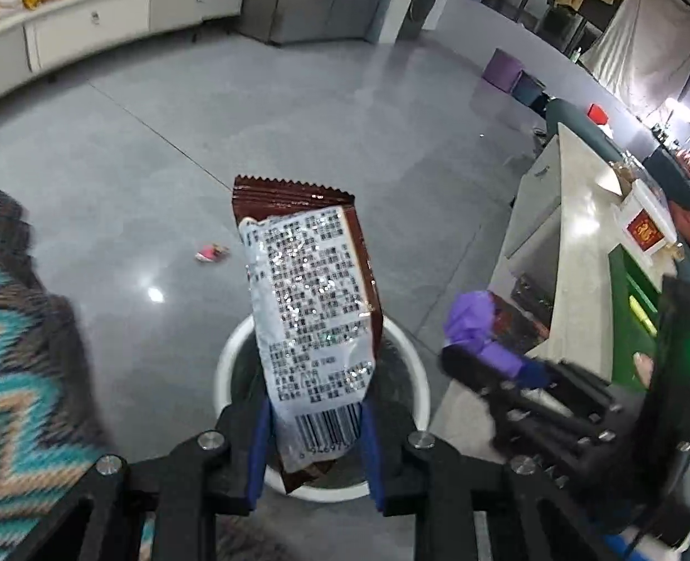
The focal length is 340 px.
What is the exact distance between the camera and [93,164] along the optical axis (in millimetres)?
745

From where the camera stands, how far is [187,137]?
2.989ft

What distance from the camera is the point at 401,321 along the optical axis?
0.77 metres

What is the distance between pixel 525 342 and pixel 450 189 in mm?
704

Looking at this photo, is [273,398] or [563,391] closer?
[273,398]

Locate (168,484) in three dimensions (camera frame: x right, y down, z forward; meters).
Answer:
(-0.038, 0.045, 0.058)

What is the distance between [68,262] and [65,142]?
52.6 centimetres

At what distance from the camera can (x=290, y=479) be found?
10.2 centimetres

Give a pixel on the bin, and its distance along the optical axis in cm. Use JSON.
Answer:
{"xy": [230, 357], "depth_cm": 34.6}

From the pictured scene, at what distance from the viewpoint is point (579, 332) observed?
332mm

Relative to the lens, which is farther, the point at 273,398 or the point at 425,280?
the point at 425,280

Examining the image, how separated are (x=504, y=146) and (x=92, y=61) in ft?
7.29

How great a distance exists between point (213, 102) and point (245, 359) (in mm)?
1066

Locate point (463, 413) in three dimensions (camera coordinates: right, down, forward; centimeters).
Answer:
(18.5, 20.0, 47.4)

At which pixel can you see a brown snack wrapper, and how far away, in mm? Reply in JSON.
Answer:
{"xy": [314, 312], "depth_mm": 104}

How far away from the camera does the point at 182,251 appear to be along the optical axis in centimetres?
69.2

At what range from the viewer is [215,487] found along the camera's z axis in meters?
0.06

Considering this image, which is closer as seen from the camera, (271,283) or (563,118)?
(271,283)

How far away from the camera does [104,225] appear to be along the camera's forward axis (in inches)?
25.85
